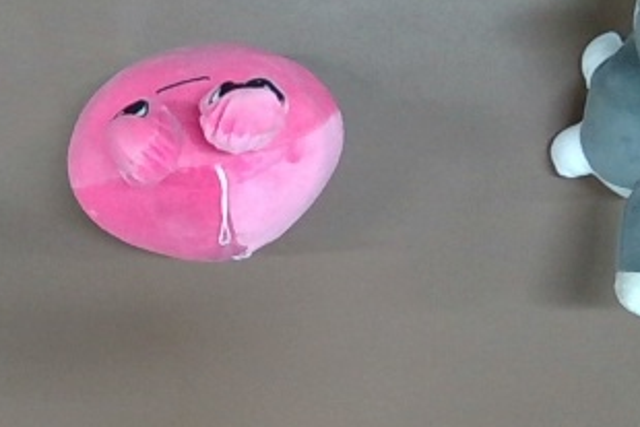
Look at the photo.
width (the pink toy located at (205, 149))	16.9 centimeters.
